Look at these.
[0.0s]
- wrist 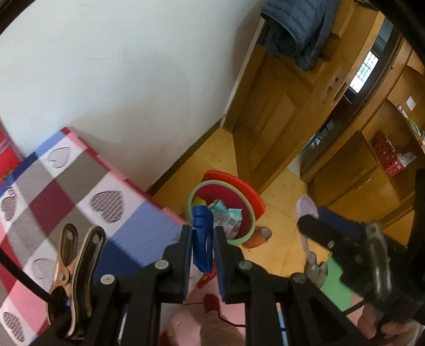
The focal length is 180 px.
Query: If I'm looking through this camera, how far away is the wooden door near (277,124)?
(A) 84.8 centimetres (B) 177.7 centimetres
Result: A
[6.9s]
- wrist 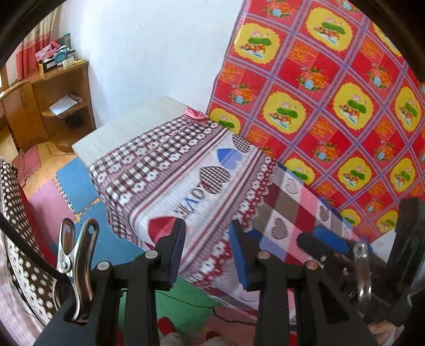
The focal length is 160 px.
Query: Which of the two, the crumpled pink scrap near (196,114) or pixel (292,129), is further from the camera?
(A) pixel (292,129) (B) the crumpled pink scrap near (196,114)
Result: B
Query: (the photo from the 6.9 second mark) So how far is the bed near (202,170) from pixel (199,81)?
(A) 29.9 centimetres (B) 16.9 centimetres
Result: A
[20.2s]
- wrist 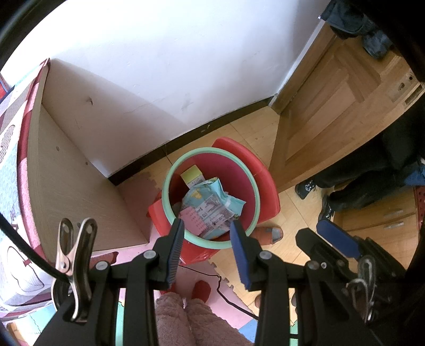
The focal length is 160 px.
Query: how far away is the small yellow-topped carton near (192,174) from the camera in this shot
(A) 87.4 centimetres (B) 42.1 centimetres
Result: B
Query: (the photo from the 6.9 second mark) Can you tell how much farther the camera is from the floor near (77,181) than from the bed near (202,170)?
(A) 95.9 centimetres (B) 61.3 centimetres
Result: B
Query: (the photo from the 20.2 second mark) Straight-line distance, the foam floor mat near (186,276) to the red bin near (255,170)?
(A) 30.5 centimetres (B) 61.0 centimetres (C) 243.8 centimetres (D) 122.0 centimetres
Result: B
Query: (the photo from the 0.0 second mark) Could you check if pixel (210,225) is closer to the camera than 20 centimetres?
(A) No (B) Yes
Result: B
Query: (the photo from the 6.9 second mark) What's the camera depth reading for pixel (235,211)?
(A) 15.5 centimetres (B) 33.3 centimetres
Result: B
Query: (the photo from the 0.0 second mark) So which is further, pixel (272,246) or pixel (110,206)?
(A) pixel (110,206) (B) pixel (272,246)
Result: B
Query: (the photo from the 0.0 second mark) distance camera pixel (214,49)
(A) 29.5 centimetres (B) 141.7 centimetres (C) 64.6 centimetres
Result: C
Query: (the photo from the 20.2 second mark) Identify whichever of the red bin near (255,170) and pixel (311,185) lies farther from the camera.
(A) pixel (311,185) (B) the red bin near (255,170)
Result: A
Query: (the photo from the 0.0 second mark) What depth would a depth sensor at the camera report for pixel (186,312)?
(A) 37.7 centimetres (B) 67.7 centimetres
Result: B
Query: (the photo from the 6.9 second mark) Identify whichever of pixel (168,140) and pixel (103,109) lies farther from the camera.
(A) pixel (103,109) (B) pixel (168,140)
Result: A
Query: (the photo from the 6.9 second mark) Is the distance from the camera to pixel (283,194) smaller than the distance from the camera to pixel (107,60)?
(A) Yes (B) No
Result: A
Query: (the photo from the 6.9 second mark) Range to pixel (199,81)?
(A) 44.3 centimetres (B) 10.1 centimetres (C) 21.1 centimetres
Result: A
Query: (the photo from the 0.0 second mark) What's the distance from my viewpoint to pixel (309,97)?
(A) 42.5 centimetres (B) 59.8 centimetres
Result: B
